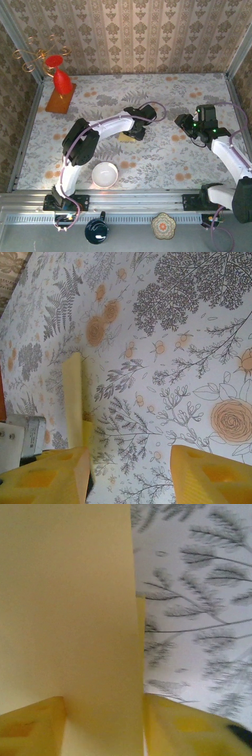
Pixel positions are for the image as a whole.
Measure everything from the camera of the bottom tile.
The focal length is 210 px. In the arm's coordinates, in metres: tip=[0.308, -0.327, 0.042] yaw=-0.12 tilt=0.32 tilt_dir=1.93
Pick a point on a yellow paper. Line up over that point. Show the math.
Yellow paper: pixel (55, 609)
Going straight down, the gripper lands at: (105, 695)
Error right in the image ≈ -0.026 m
Error up in the image ≈ 0.043 m
Image right, in the arm's axes = (cos(yaw), sin(yaw)) = (cos(-0.12), sin(-0.12)) = (0.993, -0.120)
Image up, in the arm's axes = (-sin(yaw), cos(yaw)) = (0.120, 0.993)
Move = error right · image right + error up · image up = -0.026 · (0.993, -0.120) + 0.043 · (0.120, 0.993) = (-0.021, 0.046) m
New position = tip + move = (0.308, -0.327) + (-0.021, 0.046) = (0.287, -0.281) m
Length of the move = √((-0.021)² + 0.046²) = 0.051 m
Lined up already (within 0.02 m)? 0.051 ≥ 0.02, so no
